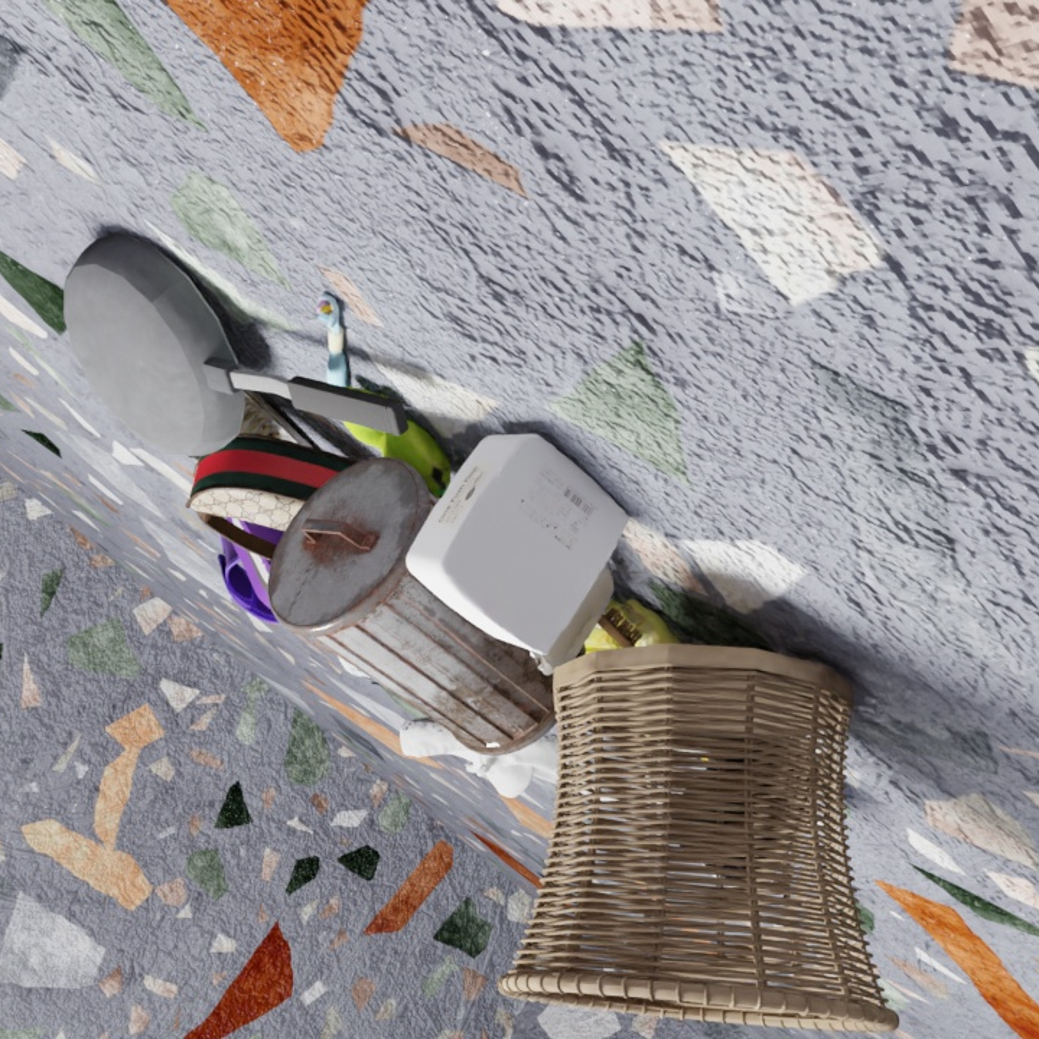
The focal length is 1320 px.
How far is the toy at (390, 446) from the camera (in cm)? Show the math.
Edges: (344, 423), (443, 492)
True size across the line of sight ≈ 8.4 cm
Size in the image = √((443 − 344)² + (492 − 423)²) = 121 px
Depth = focal length × true size ÷ size in the image = 1320 × 8.4 ÷ 121 = 91.6 cm
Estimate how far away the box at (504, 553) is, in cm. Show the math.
Edges: (443, 493), (608, 608)
True size across the line of sight ≈ 12.4 cm
Size in the image = √((608 − 443)² + (608 − 493)²) = 201 px
Depth = focal length × true size ÷ size in the image = 1320 × 12.4 ÷ 201 = 81.4 cm
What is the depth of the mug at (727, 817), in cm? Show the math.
Edges: (665, 814), (809, 813)
True size across the line of sight ≈ 11.0 cm
Size in the image = √((809 − 665)² + (814 − 813)²) = 144 px
Depth = focal length × true size ÷ size in the image = 1320 × 11.0 ÷ 144 = 100.8 cm
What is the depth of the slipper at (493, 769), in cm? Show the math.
Edges: (400, 751), (559, 766)
True size across the line of sight ≈ 15.2 cm
Size in the image = √((559 − 400)² + (766 − 751)²) = 160 px
Depth = focal length × true size ÷ size in the image = 1320 × 15.2 ÷ 160 = 125.4 cm
